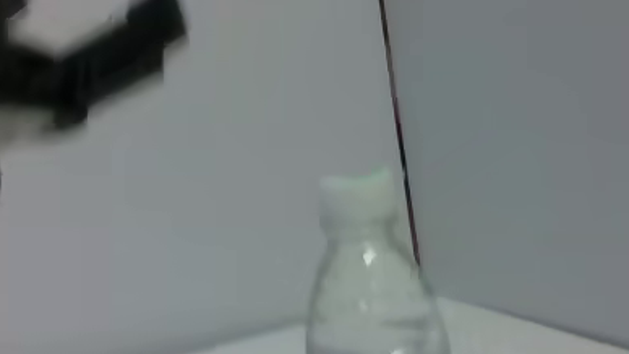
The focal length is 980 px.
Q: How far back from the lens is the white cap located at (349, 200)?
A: Estimated at 376 millimetres.
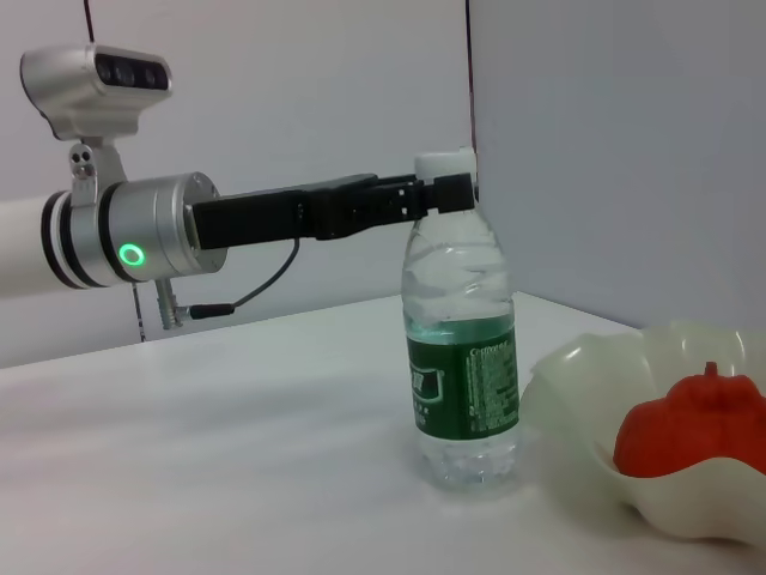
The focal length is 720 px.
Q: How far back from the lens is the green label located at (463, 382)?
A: Estimated at 373 millimetres.
